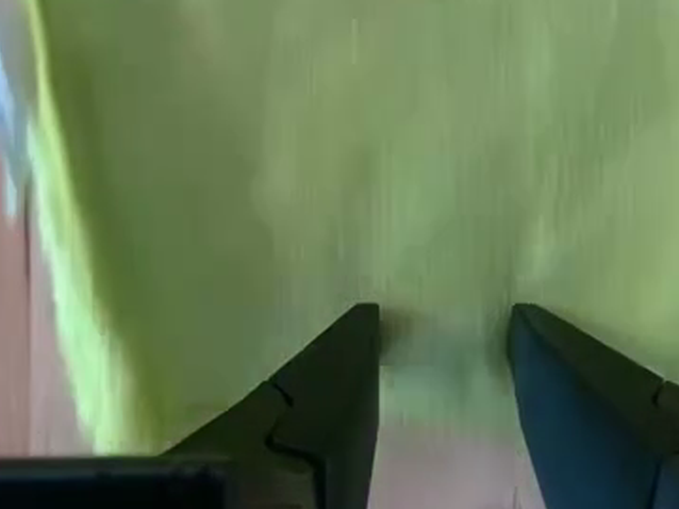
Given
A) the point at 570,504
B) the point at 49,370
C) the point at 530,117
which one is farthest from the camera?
the point at 49,370

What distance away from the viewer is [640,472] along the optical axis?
6.1 cm

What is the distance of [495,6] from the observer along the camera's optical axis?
0.339ft

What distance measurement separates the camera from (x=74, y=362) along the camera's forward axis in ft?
0.421

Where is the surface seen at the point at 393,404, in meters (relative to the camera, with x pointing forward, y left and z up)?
(0.117, -0.010, -0.028)

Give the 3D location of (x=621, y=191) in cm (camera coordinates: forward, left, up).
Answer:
(10.3, -5.0, 1.1)

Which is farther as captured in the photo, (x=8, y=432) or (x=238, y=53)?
(x=8, y=432)

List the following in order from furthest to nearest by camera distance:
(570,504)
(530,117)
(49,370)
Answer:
(49,370)
(530,117)
(570,504)

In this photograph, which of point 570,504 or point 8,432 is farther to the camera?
point 8,432

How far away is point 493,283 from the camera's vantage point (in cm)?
11.0

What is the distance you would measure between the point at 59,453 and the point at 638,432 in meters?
0.115

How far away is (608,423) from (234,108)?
0.083 m

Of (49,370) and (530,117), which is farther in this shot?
(49,370)

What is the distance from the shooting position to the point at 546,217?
106 mm

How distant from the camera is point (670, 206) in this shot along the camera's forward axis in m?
0.101

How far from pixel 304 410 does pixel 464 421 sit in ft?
0.185

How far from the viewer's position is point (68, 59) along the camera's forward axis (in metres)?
0.119

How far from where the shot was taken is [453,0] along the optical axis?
104mm

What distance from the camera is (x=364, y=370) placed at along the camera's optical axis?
0.268 ft

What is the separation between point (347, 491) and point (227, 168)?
6.5 centimetres

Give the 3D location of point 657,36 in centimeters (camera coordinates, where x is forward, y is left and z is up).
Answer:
(9.9, -5.5, 3.8)

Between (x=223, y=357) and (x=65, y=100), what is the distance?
2.25 inches
